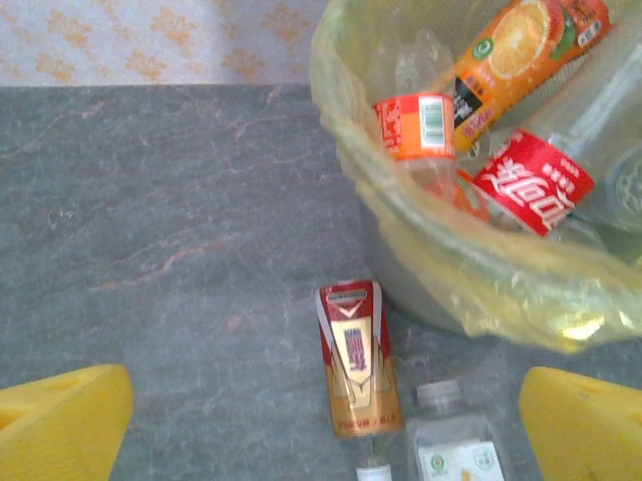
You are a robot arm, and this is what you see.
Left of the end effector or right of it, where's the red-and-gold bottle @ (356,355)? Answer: Right
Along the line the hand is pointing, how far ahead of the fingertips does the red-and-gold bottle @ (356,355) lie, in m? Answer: 0.204 m
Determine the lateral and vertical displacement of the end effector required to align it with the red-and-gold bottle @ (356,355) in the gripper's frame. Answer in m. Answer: 0.028 m right and 0.179 m down
